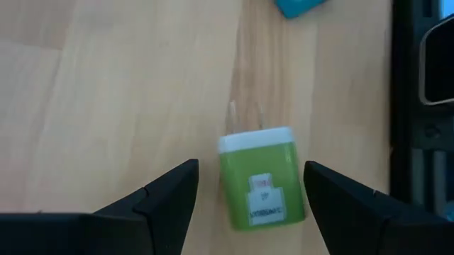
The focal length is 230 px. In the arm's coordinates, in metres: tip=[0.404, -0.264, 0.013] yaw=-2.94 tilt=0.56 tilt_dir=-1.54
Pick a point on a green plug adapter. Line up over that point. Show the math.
Green plug adapter: pixel (259, 158)
Spot straight below the gripper: (250, 169)
Error right in the image ~ 0.001 m
Error up in the image ~ 0.004 m
Image right, in the arm's axes = (cos(yaw), sin(yaw)) = (cos(-2.94), sin(-2.94)) = (-0.980, -0.200)
Image up, in the arm's axes = (-sin(yaw), cos(yaw)) = (0.200, -0.980)
Move = error right * image right + error up * image up = 0.001 * (-0.980, -0.200) + 0.004 * (0.200, -0.980) = (0.000, -0.004) m
Goal = tip + move = (0.404, -0.264) + (0.000, -0.004) = (0.404, -0.268) m
Length of the move = sqrt(0.000**2 + (-0.004)**2) = 0.004 m
Lined up already (within 0.02 m)? 0.004 < 0.02, so yes
